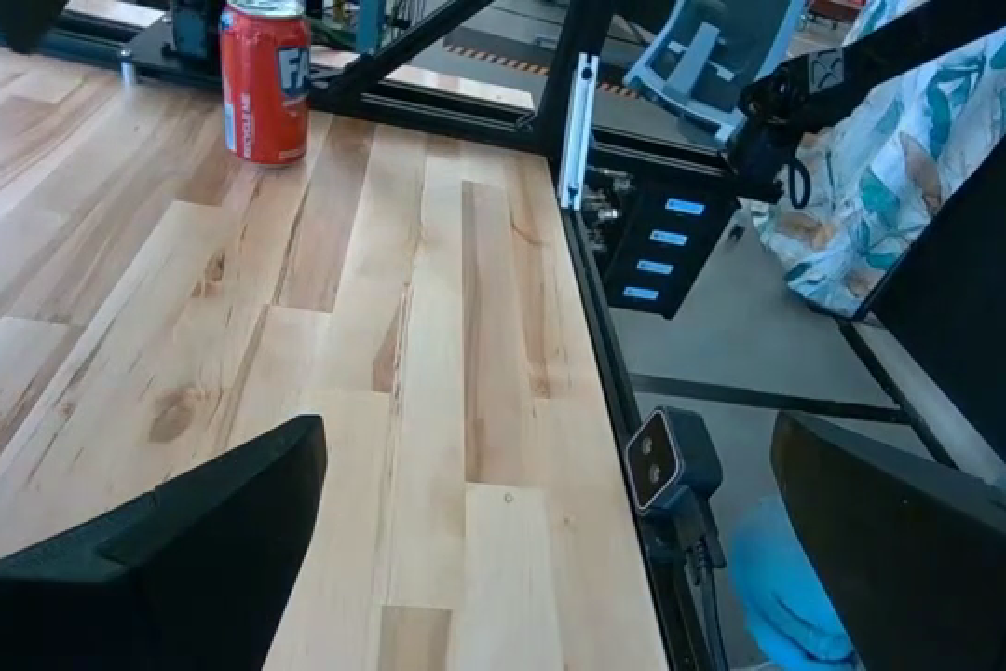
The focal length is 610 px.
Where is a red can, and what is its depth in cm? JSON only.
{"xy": [267, 79], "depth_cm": 46.2}
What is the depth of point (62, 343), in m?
0.333
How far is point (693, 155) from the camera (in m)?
0.730
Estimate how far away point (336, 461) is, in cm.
32.1
